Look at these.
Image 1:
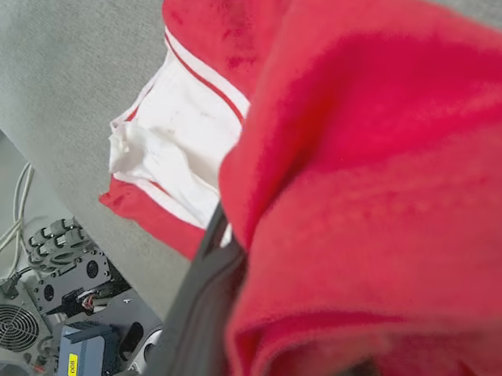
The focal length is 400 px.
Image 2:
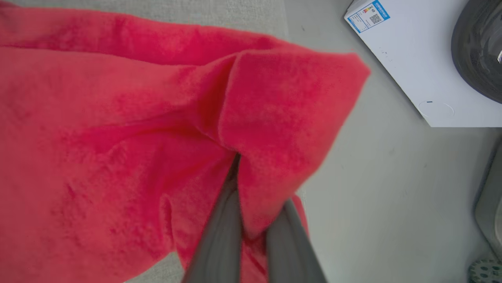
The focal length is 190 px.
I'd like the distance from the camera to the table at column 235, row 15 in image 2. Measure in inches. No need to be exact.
It's about 7 inches away.
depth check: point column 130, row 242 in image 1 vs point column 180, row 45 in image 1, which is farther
I think point column 130, row 242 in image 1.
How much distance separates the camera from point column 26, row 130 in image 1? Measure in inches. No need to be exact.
Around 13 inches.
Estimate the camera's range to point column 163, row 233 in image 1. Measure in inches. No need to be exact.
It's 9 inches away.
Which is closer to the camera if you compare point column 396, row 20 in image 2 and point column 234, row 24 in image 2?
Point column 234, row 24 in image 2 is the nearer one.
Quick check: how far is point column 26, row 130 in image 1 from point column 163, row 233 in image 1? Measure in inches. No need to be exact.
Around 7 inches.
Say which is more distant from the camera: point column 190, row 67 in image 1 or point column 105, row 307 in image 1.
It would be point column 105, row 307 in image 1.
